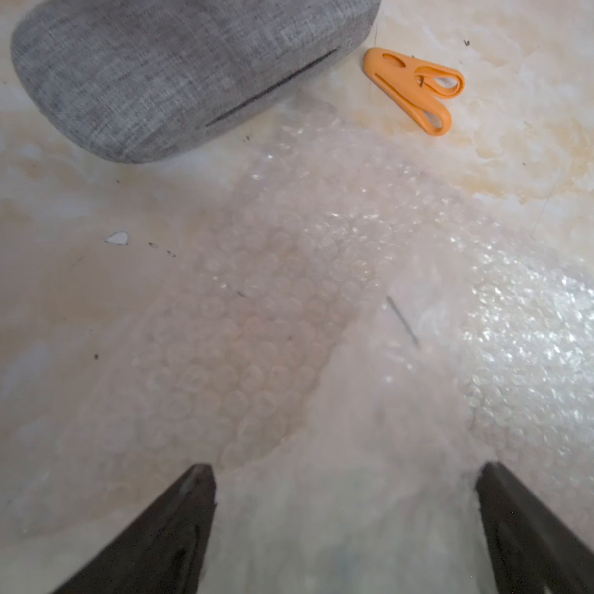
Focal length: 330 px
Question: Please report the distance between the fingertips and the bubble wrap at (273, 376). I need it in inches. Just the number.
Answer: 2.2

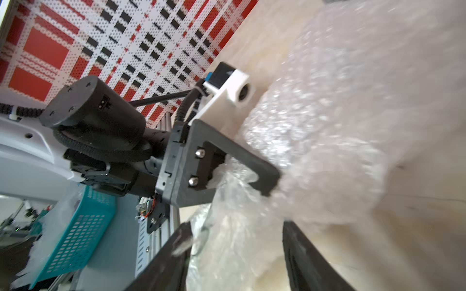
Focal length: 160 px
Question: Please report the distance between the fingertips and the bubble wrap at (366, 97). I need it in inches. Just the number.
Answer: 4.2

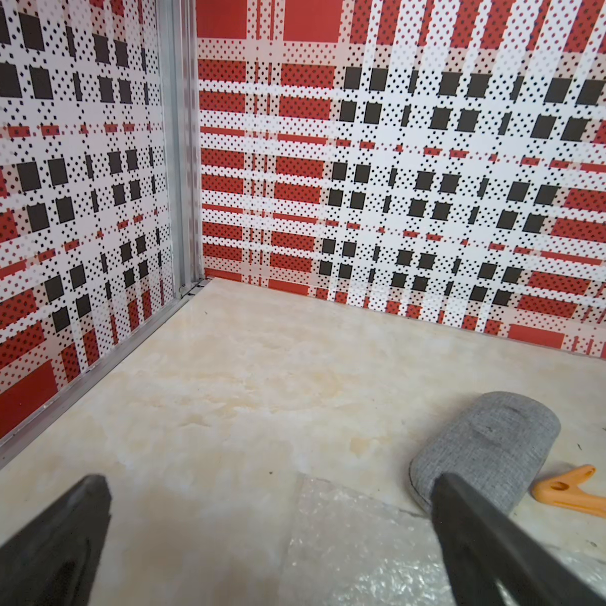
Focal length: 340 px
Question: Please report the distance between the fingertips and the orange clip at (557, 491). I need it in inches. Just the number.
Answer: 10.8

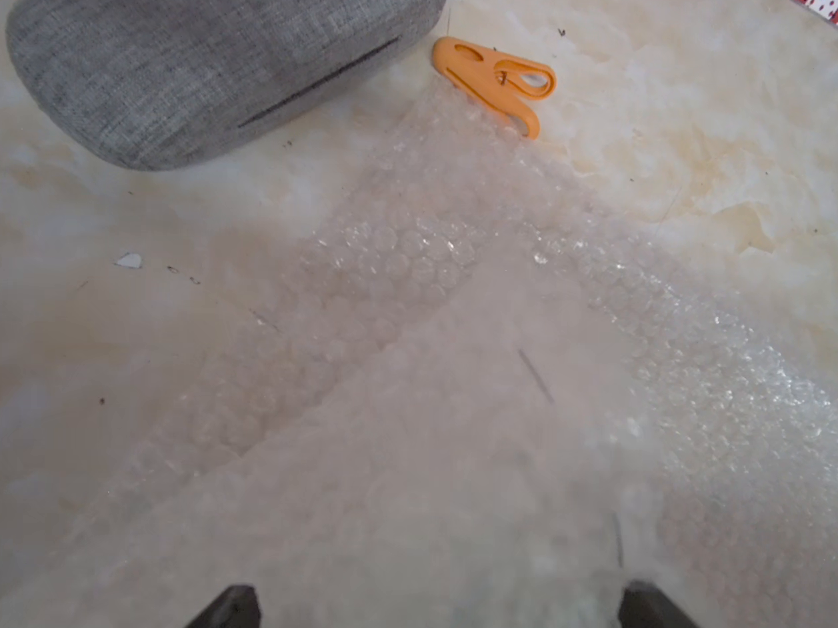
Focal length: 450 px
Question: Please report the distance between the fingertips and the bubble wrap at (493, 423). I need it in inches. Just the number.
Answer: 3.4

